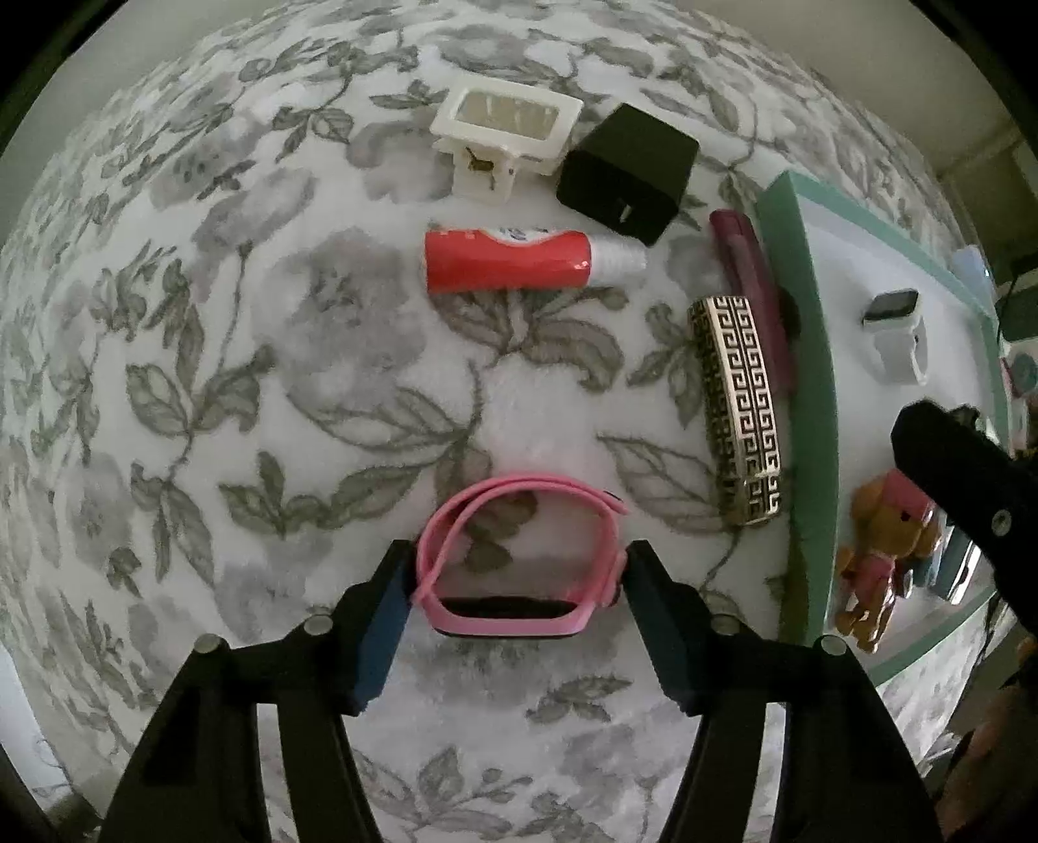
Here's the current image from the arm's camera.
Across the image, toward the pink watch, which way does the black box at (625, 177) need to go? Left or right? Left
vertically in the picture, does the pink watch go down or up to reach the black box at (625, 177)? Up
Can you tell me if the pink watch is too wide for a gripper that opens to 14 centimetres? No
